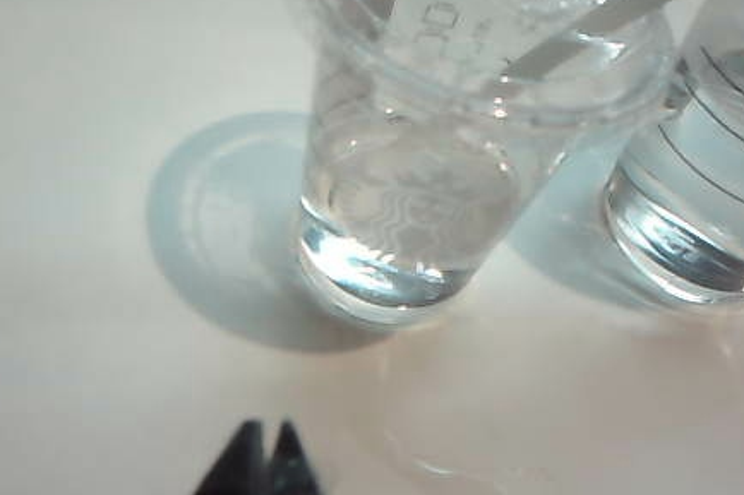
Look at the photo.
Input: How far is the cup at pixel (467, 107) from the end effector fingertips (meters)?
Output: Looks like 0.089 meters.
